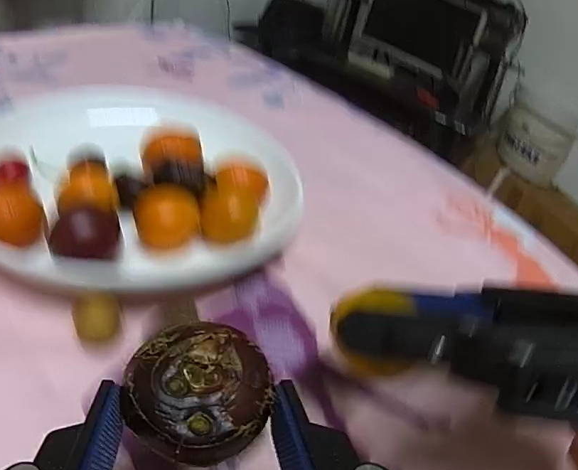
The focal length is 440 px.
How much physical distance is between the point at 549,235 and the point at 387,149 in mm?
920

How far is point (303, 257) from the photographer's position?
298mm

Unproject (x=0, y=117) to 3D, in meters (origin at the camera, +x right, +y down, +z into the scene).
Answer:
(-0.228, -0.104, 0.292)

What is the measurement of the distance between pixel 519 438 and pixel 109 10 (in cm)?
125.6

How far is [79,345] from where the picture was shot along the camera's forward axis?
0.191m

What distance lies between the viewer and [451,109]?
43.05 inches

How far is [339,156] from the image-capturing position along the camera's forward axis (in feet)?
1.421

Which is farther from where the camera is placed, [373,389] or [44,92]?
[44,92]

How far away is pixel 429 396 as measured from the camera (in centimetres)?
23.4

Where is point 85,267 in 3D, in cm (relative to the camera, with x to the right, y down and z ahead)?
(-9.3, 1.4, 18.7)

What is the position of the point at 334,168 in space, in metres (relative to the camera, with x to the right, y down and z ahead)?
(0.044, -0.063, 0.412)

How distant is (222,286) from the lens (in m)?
0.254

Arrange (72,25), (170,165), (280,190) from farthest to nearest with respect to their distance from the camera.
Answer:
(72,25), (280,190), (170,165)

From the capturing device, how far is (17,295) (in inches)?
7.92

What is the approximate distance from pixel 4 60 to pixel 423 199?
540mm

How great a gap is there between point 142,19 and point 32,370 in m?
1.202

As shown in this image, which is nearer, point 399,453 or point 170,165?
point 399,453

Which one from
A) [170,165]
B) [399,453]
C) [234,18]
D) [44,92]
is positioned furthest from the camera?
[234,18]

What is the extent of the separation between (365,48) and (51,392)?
1638 millimetres

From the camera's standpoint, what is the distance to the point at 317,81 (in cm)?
121.9

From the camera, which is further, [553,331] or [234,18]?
[234,18]

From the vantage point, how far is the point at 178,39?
0.660 metres

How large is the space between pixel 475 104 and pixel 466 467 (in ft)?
4.403
